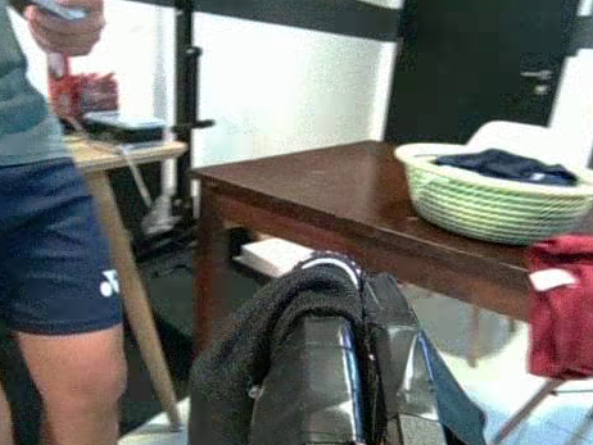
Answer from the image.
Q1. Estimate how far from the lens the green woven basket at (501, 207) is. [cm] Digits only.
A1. 60.7

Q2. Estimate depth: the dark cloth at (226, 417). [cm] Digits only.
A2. 9.8

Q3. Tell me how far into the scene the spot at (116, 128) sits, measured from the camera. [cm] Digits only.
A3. 89.9

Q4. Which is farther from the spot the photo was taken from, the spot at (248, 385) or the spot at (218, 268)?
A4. spot at (218, 268)

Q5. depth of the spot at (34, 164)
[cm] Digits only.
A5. 58.3

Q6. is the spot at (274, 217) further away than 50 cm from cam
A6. Yep

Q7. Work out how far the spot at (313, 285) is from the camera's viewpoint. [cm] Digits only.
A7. 9.2

